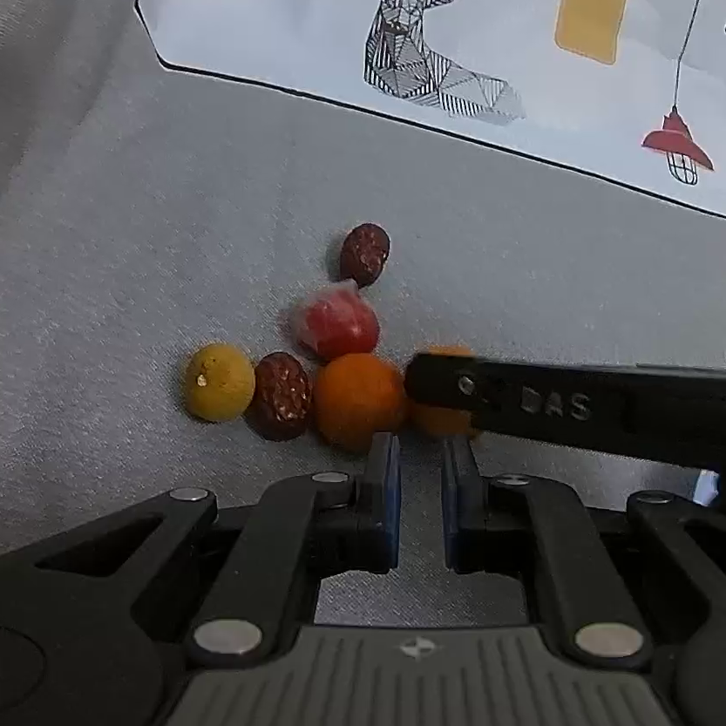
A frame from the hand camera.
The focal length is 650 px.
Question: Sweeping the gripper from the image's left edge toward its right edge, which object does it meet first, the yellow fruit seen at column 221, row 383 or the round orange seen at column 362, row 399?
Answer: the yellow fruit

Question: Starting your eye at the round orange seen at column 362, row 399 in the image and moving it to the yellow fruit seen at column 221, row 383, does your gaze move right or left?
Answer: left

